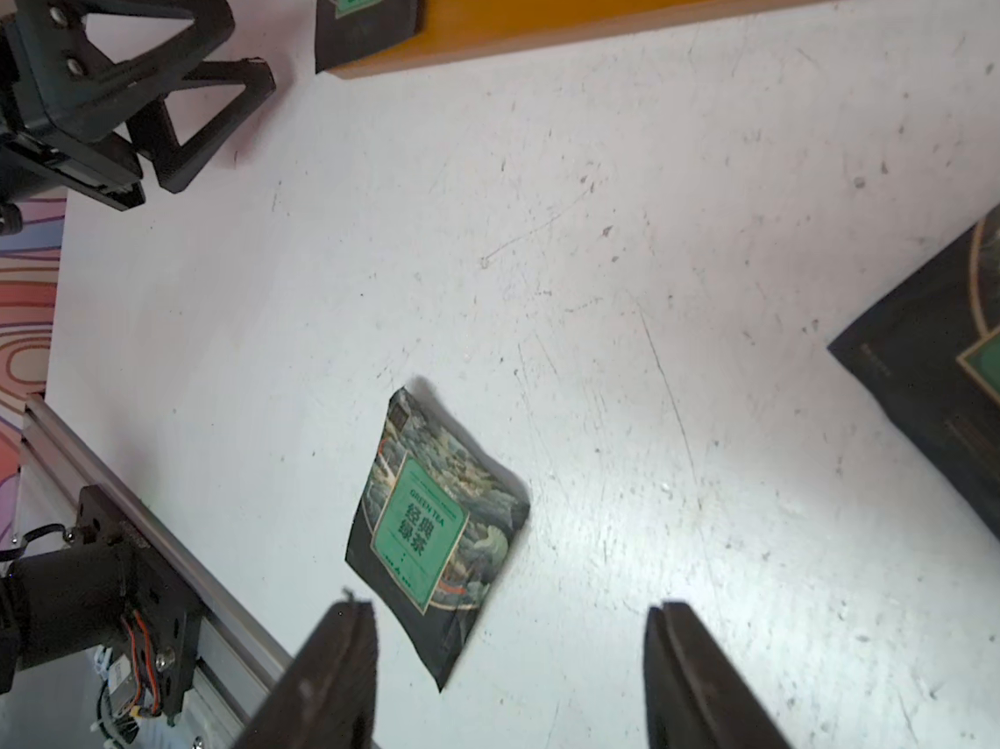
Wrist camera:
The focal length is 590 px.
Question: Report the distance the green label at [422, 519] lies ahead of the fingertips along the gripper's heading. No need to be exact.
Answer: 11 cm

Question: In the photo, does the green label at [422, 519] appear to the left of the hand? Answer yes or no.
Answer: Yes

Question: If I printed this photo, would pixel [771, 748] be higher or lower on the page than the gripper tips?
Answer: Lower

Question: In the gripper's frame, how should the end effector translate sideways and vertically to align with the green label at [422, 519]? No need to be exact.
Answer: 4 cm left / 9 cm down

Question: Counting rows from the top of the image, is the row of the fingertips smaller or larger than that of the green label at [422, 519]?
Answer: Larger

